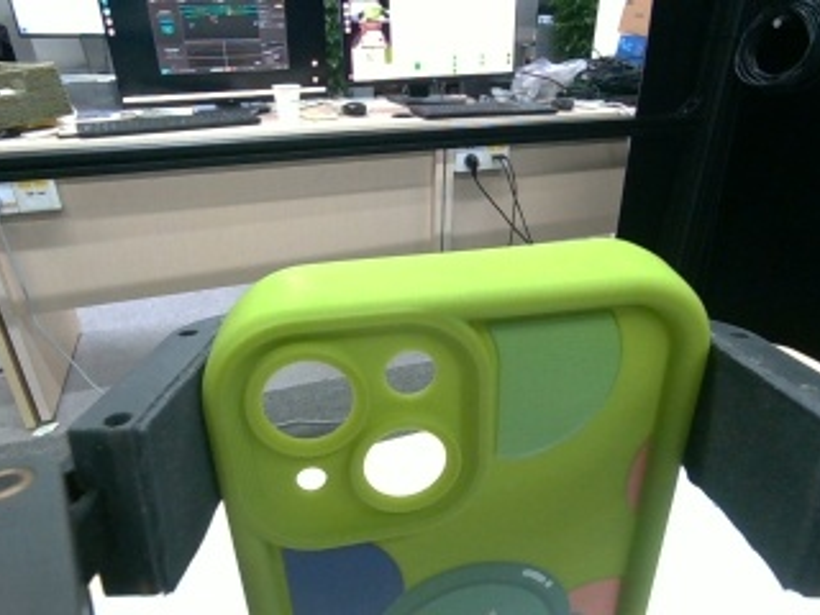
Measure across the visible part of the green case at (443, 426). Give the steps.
Physical span ≈ 7.0 cm
Endpoints: (208, 426), (688, 426)
Span in pixels = 688 − 208 = 480 px
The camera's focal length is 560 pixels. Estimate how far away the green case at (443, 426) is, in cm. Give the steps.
Depth = focal length × physical span ÷ span in pixels = 560 × 7.0 ÷ 480 = 8.2 cm
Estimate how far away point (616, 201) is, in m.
1.873
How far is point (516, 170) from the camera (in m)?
1.704
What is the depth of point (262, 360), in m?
0.074
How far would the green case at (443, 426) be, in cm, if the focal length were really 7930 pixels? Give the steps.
Depth = focal length × physical span ÷ span in pixels = 7930 × 7.0 ÷ 480 = 115.6 cm
